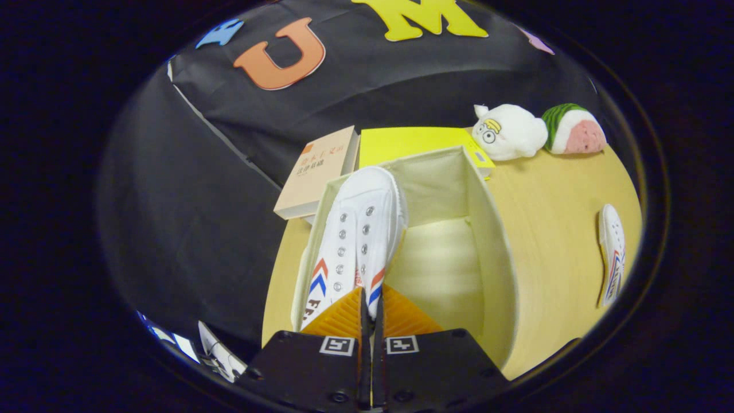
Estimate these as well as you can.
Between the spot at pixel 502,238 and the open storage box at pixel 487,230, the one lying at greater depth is the open storage box at pixel 487,230.
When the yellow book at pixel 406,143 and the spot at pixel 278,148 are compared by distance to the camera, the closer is the yellow book at pixel 406,143.
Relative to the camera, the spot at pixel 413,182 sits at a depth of 24.0 cm.
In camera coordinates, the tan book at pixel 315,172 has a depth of 37.3 cm.
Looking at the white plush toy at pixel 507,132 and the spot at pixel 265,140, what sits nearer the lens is the white plush toy at pixel 507,132.
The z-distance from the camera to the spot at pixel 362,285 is 13.0 cm.
